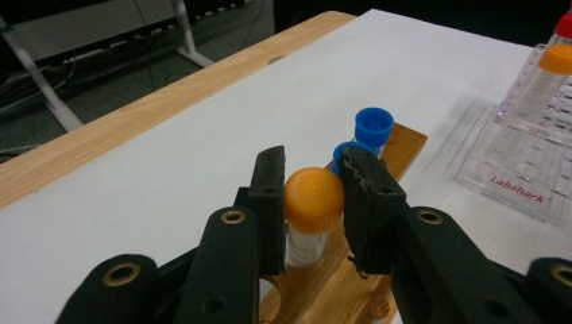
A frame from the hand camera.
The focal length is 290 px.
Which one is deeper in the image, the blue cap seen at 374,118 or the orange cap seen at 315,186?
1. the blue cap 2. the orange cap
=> 1. the blue cap
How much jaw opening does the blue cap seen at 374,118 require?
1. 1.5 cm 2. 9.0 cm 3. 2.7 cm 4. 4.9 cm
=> 1. 1.5 cm
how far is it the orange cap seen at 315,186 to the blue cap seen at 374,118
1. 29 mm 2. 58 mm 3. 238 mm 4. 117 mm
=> 2. 58 mm
